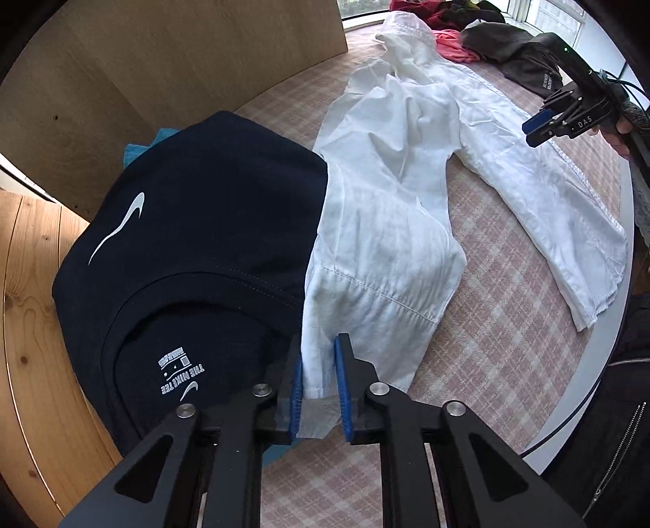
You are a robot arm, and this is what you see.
Q: Judging from the image, how far is the white long-sleeved shirt near (390, 228) from the blue garment near (136, 148)? Reply in plain English.
A: roughly 26.9 centimetres
Q: Depth to the spot at (134, 187), please. Reply in plain English.
A: I'd say 16.2 centimetres.
Q: How far is the blue garment near (136, 148) from me, looking through this camera? Reply in plain English.
A: Roughly 18.9 centimetres from the viewpoint.
Q: From where this photo was taken, how far away is the folded navy tee near (195, 244)? Reply in plain English.
A: The depth is 14.1 centimetres.
Q: How long would a straight line from the spot at (134, 187) to the folded navy tee near (195, 244) be? Reply in plain English.
A: About 10.5 centimetres.
